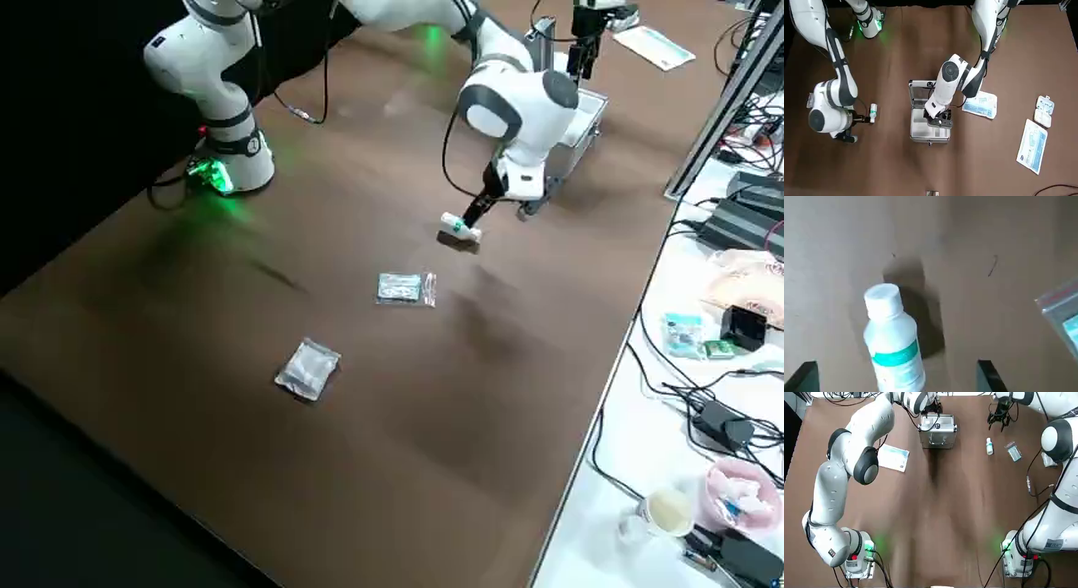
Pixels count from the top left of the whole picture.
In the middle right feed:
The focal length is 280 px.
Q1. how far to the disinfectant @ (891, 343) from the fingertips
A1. 6.9 cm

